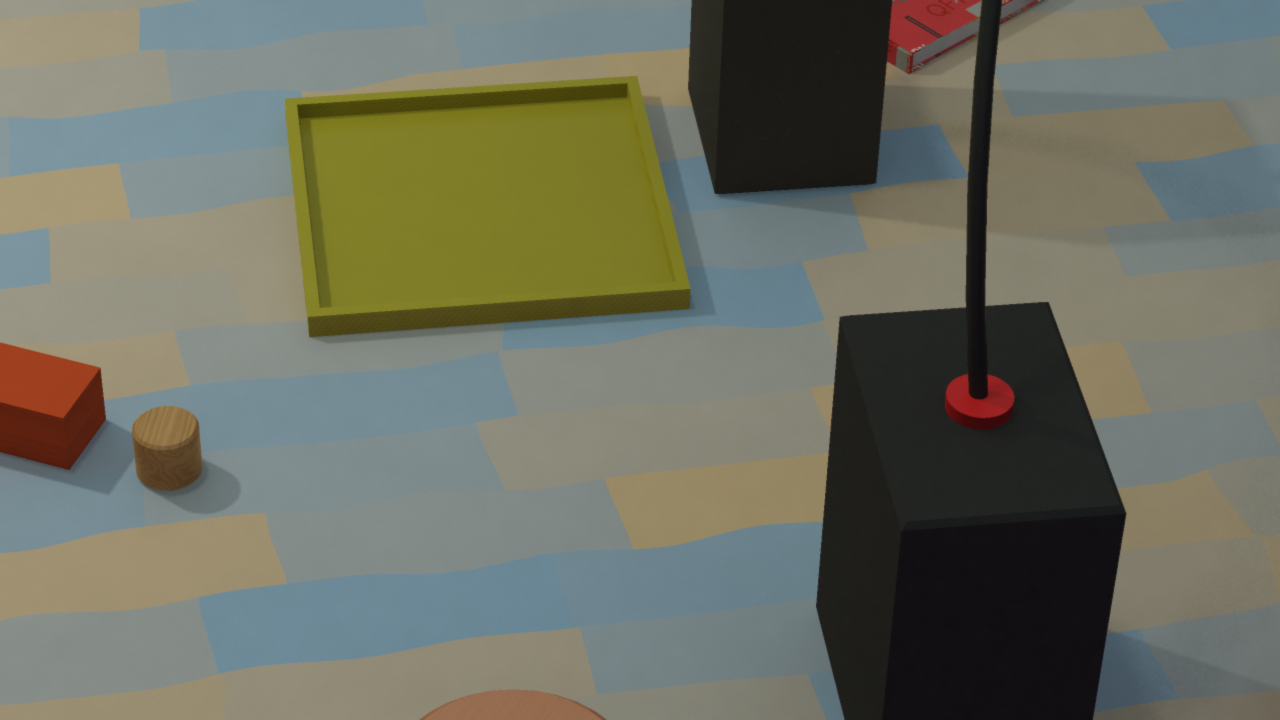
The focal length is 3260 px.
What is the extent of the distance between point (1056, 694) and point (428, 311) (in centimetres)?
33.9

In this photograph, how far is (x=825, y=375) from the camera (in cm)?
128.3

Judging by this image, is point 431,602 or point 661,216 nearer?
point 431,602

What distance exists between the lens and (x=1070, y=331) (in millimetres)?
1307

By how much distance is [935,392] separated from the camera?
3.482 ft

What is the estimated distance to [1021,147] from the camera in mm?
1402

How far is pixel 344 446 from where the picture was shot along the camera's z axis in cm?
124.4

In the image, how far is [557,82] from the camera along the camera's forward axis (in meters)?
1.413

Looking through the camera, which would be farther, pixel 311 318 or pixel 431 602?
pixel 311 318

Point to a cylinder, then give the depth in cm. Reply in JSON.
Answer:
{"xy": [167, 448], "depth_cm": 120.8}

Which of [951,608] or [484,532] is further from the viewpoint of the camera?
[484,532]

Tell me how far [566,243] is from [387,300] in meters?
0.081

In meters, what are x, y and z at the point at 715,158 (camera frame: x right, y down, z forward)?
(0.031, -0.084, 1.359)

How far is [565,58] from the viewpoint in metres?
1.445

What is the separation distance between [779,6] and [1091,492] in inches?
13.79

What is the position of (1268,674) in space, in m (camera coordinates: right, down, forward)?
(0.224, 0.112, 1.162)

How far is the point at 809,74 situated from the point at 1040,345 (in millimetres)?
285

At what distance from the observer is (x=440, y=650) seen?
3.812 ft
